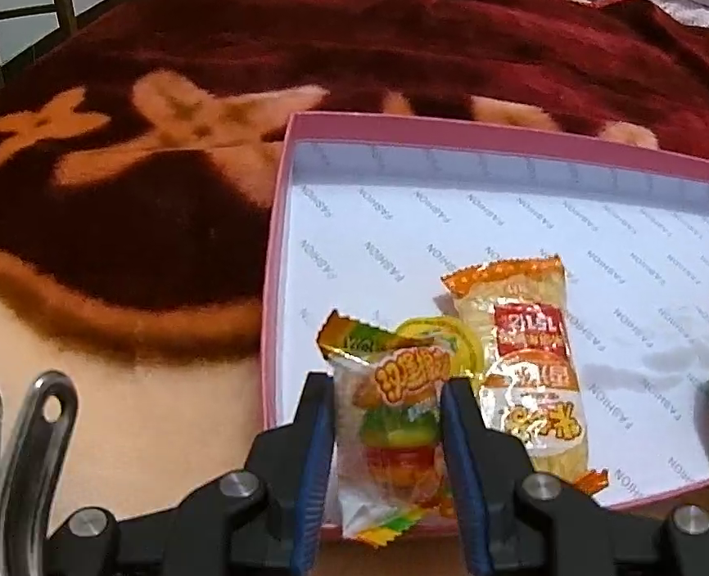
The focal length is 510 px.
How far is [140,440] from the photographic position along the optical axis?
150 millimetres

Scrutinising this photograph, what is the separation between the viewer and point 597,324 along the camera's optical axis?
191 mm

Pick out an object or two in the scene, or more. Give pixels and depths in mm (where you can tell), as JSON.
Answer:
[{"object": "clear burger-gummy packet", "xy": [396, 439]}, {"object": "orange rice-cracker packet", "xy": [521, 357], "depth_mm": 152}]

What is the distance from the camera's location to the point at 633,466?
15.2 cm

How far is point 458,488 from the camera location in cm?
8.8

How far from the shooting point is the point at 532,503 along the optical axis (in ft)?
0.239

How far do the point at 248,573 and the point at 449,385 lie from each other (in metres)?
0.062

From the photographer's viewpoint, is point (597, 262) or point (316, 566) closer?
point (316, 566)

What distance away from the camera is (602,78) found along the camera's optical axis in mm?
418

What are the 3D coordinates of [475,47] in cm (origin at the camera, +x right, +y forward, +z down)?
(10.6, 40.1, -21.3)

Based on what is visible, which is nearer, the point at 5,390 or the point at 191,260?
the point at 5,390

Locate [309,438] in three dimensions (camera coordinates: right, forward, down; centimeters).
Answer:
(-0.9, 9.5, 2.9)

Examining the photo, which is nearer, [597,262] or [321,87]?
[597,262]

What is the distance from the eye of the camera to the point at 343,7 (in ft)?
1.489

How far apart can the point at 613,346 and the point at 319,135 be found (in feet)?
0.516

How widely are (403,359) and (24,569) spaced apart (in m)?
0.087

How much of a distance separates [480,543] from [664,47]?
0.756m

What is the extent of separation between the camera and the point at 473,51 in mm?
393
